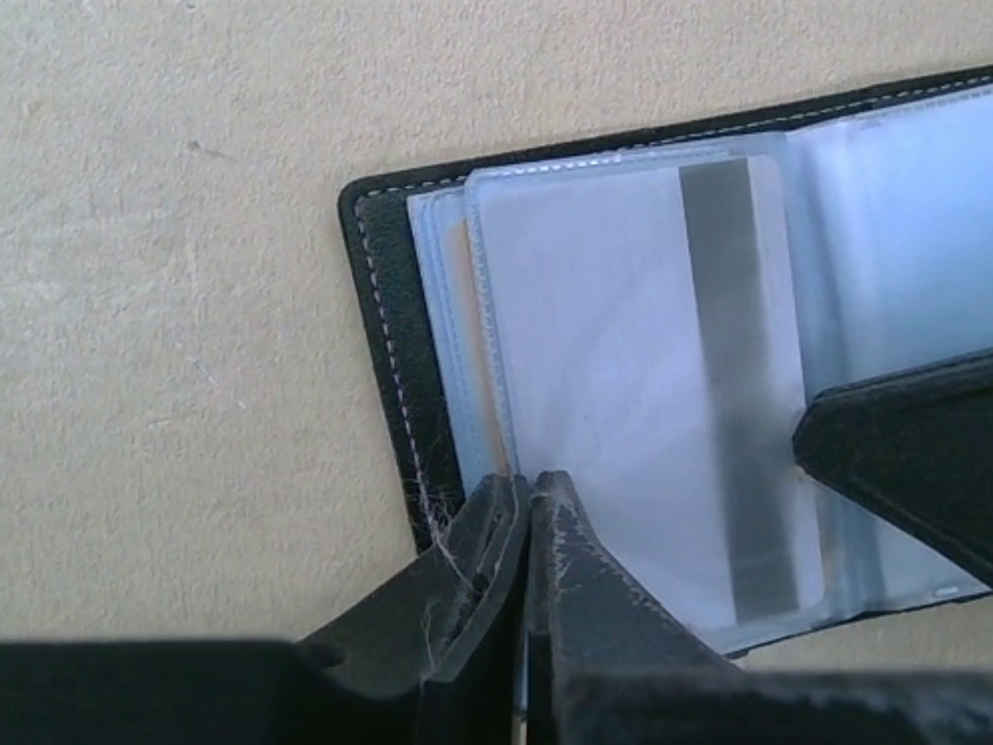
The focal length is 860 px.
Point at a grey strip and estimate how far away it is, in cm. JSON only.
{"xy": [721, 221], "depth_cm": 15.2}
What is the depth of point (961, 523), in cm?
13.9
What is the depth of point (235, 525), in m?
0.152
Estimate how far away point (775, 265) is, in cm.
15.4
